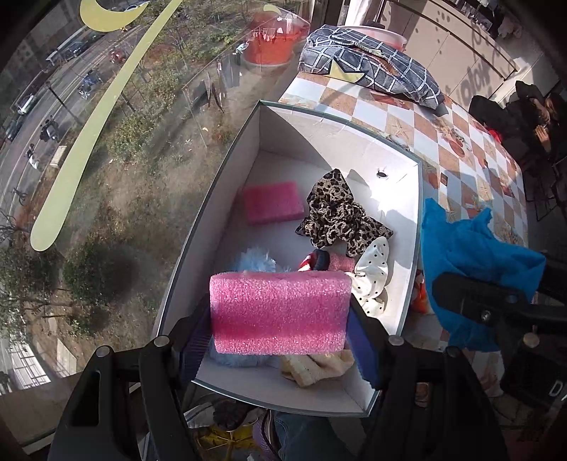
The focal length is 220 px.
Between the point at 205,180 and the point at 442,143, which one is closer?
the point at 442,143

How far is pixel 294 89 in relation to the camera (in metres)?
0.34

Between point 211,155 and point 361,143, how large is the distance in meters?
1.16

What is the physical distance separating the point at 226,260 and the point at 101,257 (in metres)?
1.27

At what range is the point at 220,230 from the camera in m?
0.25

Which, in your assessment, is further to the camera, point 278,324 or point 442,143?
point 442,143

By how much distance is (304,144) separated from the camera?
10.50 inches

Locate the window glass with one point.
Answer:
(106,160)

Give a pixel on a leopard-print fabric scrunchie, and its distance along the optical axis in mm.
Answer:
(337, 216), 246 mm

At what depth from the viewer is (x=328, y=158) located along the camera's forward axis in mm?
278

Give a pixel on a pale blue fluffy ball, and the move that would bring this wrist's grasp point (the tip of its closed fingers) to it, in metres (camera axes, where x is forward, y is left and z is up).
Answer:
(255,261), offset (0.092, 0.023, 0.015)

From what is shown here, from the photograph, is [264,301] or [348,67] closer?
[264,301]

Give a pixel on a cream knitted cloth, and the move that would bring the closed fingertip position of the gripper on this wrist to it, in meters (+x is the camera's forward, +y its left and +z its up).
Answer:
(315, 365), offset (0.064, -0.039, -0.091)

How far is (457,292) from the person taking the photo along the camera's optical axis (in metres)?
0.08

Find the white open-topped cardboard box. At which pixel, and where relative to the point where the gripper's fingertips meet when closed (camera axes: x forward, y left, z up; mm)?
(354,138), offset (96, -92, 158)

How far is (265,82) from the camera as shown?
1276 millimetres

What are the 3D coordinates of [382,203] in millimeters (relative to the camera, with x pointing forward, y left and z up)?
(292, -154, 57)

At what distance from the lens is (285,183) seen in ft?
0.89

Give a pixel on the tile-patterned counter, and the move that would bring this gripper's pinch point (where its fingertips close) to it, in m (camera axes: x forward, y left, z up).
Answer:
[454,149], offset (0.209, -0.401, 0.246)

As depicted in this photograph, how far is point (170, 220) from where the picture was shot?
3.571ft

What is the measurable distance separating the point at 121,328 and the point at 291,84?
1341 mm

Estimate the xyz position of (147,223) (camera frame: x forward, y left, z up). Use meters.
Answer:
(1.073, 0.742, 0.105)

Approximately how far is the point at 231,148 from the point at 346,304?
16.9cm
